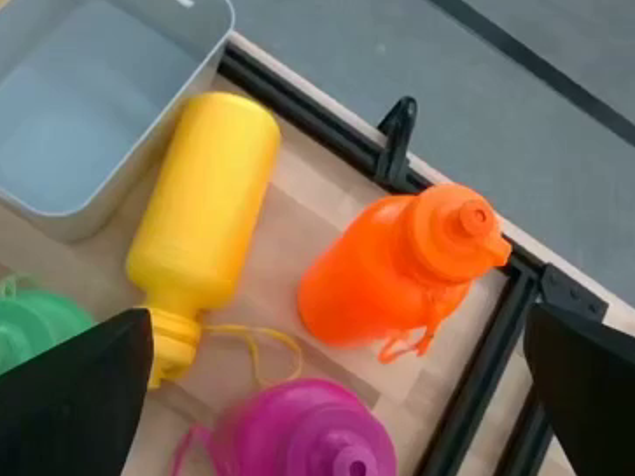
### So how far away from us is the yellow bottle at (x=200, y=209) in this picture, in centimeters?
about 35.3 cm

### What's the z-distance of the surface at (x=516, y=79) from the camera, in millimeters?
about 1689 mm

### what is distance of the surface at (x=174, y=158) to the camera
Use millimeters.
about 370 mm

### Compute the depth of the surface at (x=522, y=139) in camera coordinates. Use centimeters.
about 162.2 cm

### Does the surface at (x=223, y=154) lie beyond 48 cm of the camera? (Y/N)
N

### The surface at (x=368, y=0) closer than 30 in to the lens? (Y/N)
N

